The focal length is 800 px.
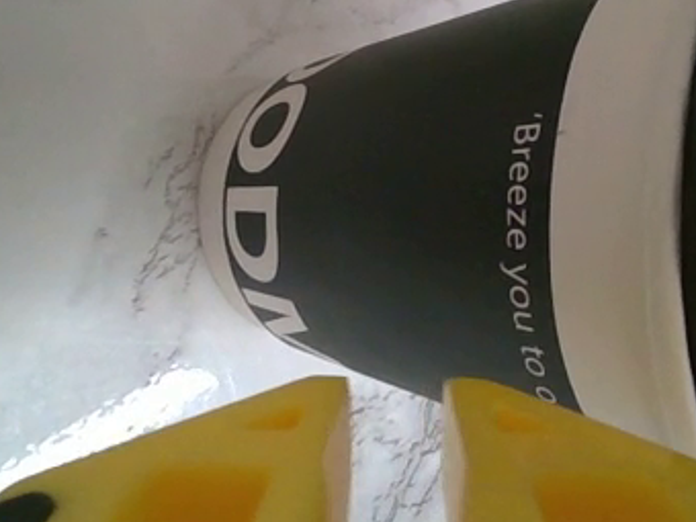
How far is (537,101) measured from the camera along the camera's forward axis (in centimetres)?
10.3

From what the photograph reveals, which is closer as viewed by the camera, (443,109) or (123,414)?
(443,109)

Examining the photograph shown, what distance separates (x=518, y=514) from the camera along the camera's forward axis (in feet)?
0.209

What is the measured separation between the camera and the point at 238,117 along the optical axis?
0.168 m

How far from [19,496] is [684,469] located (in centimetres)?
5.5

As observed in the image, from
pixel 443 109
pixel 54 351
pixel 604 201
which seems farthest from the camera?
pixel 54 351

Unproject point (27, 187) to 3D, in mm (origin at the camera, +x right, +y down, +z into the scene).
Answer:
(-57, -13, 145)

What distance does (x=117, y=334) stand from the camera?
0.522 ft

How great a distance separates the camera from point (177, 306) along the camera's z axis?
0.168 metres

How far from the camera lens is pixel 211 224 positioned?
0.165 m

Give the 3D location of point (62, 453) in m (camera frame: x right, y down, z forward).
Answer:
(-0.052, 0.034, 0.153)

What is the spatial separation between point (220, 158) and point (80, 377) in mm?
49

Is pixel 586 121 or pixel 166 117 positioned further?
pixel 166 117

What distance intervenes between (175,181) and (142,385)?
0.041m

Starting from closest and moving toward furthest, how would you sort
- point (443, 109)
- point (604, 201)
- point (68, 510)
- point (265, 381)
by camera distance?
point (68, 510), point (604, 201), point (443, 109), point (265, 381)

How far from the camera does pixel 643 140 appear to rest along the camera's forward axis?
8.8cm

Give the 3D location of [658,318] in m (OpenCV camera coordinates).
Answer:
(0.035, 0.006, 0.089)

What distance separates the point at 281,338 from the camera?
6.86 inches

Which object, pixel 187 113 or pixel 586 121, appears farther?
pixel 187 113

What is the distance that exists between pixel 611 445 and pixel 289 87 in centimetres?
10.9

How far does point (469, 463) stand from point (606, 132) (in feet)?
0.144

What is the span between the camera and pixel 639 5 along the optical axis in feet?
0.316
